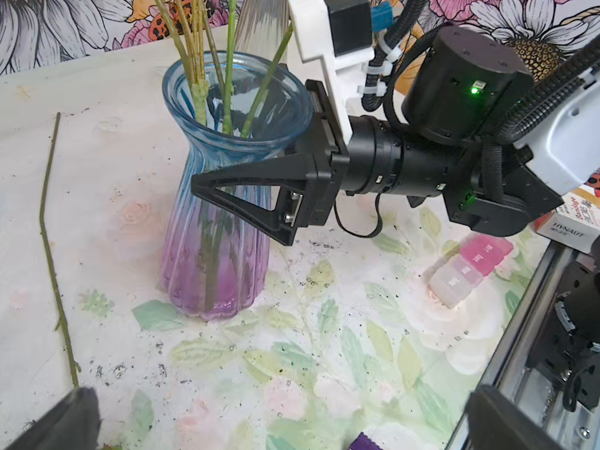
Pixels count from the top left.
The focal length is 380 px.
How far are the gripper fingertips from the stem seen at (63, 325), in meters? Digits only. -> 0.33
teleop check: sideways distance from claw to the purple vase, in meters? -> 0.05 to the left
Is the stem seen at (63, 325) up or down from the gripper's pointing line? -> down
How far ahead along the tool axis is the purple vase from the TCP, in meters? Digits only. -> 0.20
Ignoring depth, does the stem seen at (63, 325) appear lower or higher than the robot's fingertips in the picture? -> higher
